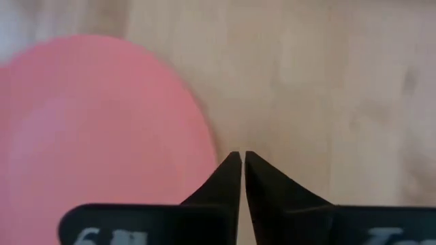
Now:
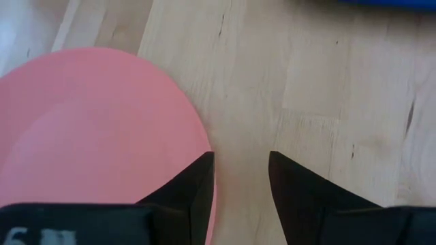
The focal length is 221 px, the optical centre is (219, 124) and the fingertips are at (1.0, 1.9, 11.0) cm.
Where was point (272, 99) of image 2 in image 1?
[267, 74]
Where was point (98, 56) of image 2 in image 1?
[85, 43]
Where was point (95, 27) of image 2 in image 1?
[78, 13]
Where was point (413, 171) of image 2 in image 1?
[412, 134]
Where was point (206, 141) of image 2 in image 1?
[204, 125]
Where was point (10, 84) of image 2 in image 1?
out of view
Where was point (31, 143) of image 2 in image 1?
[28, 140]
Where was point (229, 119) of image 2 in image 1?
[222, 95]
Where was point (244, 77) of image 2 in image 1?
[236, 53]
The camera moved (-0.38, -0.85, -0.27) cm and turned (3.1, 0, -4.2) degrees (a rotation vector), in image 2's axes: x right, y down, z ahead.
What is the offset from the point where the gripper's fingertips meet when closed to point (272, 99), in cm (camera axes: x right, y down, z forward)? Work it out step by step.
In image 1: (267, 74)
Lens distortion: small
Corrected for the turn = (267, 74) rotated by (-3.1, 0, 4.2) degrees = (270, 90)
Shift in y = 90 - 99 = -9 px, too small to triangulate
Estimated depth ≈ 19.2 cm
Right of the camera = (x - centre x) · depth / focal length = (272 - 219) · 19.2 / 221 = 4.6 cm
Down from the camera = (y - centre y) · depth / focal length = (99 - 124) · 19.2 / 221 = -2.2 cm
From the fingertips = (right, down, depth) - fingertips = (4.6, -2.2, 19.2) - (1.0, 1.9, 11.0) = (3.6, -4.1, 8.2) cm
Between the fingers? no
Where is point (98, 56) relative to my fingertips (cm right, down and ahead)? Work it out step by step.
In image 1: (85, 43)
Lens distortion: small
Corrected for the turn = (85, 43) rotated by (-3.1, 0, 4.2) degrees = (93, 47)
Shift in y = 47 - 56 = -9 px, too small to triangulate
Estimated depth ≈ 20.9 cm
Right of the camera ≈ -11.6 cm
Down from the camera ≈ -6.5 cm
From the fingertips = (right, down, depth) - fingertips = (-11.6, -6.5, 20.9) - (1.0, 1.9, 11.0) = (-12.6, -8.4, 9.9) cm
Between the fingers? no
